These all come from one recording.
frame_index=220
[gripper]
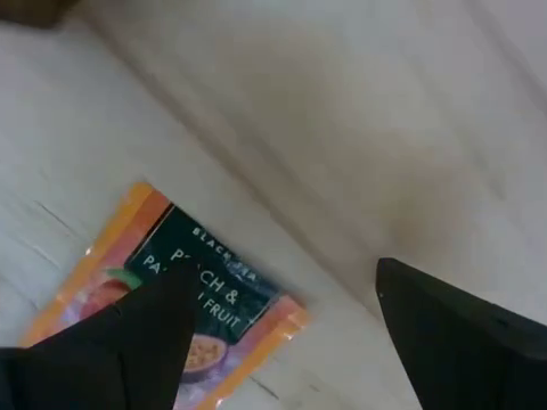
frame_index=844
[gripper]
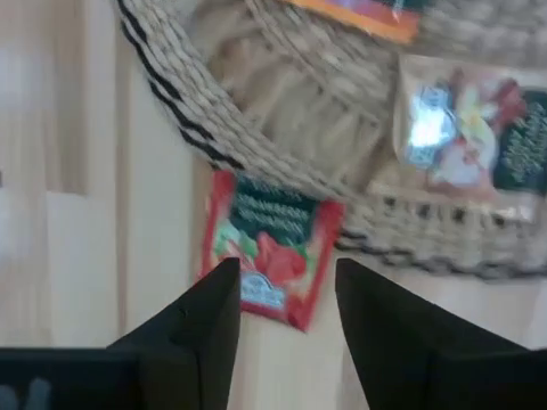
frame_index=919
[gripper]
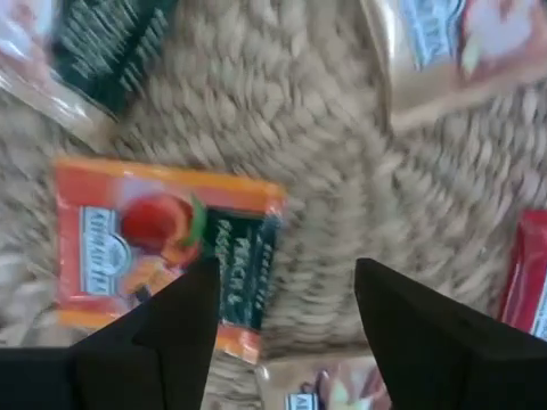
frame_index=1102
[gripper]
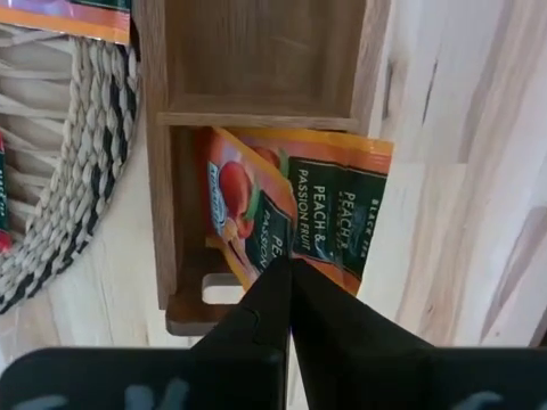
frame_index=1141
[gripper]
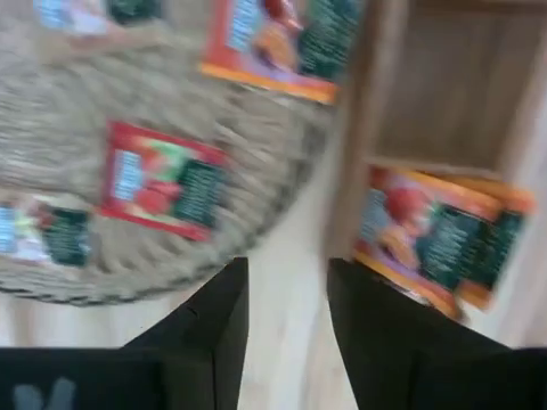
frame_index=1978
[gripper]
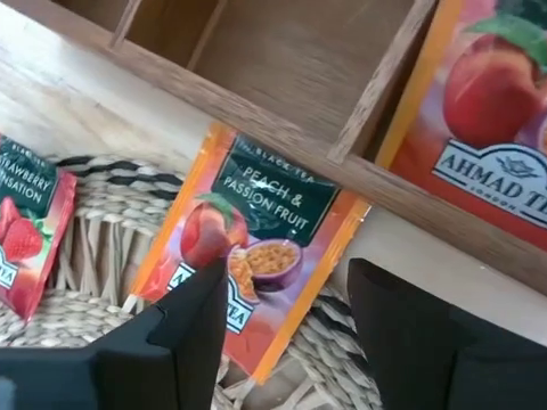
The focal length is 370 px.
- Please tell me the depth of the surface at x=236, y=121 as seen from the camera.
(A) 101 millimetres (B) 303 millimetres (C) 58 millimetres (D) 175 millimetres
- (A)
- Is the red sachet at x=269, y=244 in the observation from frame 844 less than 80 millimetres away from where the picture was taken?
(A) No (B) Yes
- (A)
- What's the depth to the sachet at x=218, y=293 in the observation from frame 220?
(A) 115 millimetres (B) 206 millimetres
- (A)
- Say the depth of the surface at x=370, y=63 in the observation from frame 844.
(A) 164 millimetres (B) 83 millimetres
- (A)
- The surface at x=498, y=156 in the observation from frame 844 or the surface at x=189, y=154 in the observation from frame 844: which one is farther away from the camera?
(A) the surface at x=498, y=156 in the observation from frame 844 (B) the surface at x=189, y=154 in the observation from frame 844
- (B)
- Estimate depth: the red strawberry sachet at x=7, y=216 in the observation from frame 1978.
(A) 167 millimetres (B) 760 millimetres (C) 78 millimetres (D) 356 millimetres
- (A)
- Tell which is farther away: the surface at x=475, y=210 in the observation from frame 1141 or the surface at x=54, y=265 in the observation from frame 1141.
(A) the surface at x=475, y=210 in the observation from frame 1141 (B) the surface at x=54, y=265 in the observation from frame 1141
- (B)
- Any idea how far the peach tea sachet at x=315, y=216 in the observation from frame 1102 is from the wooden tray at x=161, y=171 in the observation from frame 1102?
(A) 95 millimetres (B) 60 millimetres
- (B)
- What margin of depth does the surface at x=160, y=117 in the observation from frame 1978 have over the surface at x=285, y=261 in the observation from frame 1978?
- 28 millimetres.
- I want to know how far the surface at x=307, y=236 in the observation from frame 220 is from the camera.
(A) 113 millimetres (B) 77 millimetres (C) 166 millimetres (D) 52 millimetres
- (A)
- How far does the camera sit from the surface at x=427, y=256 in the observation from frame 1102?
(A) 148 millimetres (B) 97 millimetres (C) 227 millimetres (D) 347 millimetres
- (C)
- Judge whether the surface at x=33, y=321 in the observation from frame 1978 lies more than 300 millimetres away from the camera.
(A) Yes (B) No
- (B)
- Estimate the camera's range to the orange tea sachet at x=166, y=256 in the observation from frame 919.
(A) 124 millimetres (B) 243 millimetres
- (A)
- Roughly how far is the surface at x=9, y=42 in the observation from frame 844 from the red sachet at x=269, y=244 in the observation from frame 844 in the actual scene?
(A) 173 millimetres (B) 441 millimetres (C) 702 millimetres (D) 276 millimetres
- (A)
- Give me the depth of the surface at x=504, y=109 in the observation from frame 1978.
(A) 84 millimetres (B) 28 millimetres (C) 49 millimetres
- (A)
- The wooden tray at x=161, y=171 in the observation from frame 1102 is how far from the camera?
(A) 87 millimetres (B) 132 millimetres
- (B)
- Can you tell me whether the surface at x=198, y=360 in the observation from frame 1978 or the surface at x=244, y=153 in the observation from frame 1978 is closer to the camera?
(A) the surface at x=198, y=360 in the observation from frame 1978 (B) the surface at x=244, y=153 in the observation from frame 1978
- (A)
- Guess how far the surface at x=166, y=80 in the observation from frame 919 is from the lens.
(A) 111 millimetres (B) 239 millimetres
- (A)
